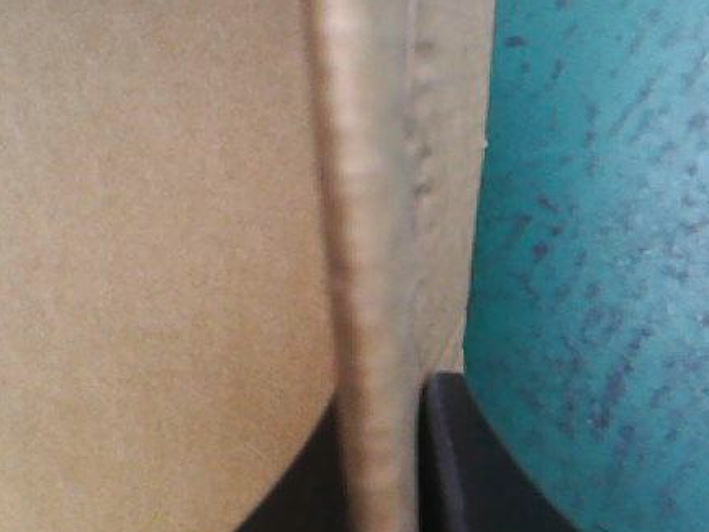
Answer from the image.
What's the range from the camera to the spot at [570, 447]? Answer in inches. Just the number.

7.5

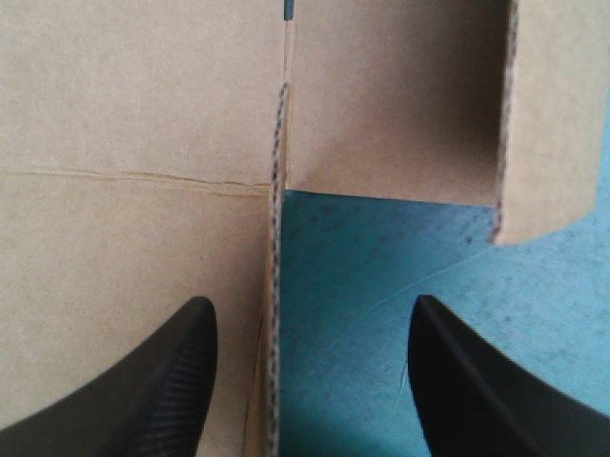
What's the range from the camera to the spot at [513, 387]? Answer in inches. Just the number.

3.1

